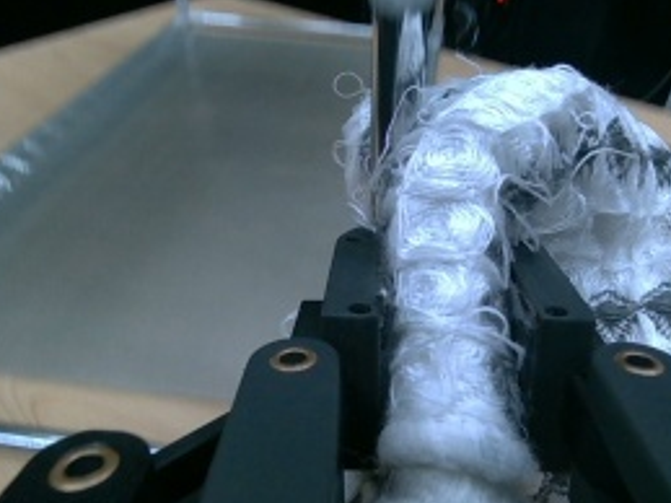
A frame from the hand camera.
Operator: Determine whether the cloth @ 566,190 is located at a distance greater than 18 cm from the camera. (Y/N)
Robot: N
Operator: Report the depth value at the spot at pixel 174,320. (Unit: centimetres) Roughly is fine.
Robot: 27 cm
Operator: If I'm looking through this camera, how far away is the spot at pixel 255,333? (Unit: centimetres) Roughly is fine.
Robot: 26 cm
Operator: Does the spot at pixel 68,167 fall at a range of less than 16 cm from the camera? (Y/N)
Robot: N
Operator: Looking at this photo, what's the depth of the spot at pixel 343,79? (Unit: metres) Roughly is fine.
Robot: 0.48 m
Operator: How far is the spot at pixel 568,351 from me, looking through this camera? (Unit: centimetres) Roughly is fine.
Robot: 7 cm
